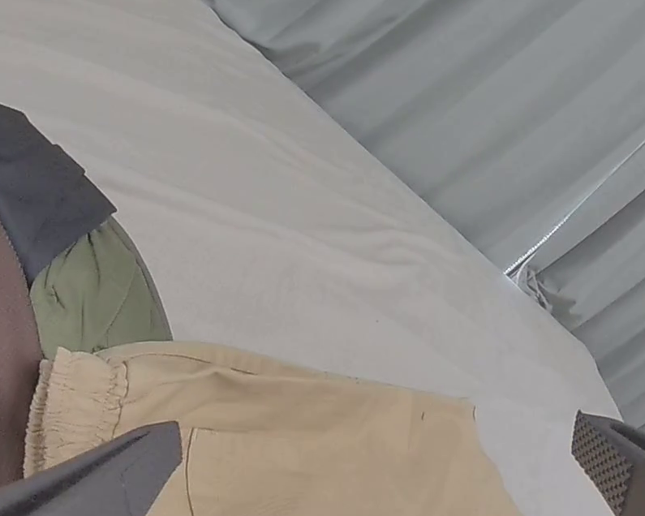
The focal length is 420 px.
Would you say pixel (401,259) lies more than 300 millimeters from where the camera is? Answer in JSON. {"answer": true}
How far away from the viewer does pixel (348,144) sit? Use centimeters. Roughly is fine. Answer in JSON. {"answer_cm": 103}
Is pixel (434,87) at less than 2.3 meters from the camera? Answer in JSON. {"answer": true}
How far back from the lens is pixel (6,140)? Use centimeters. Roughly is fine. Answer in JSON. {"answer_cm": 23}
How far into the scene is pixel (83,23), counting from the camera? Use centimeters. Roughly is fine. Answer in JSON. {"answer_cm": 47}
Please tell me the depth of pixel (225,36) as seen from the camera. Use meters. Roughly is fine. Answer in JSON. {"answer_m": 0.89}
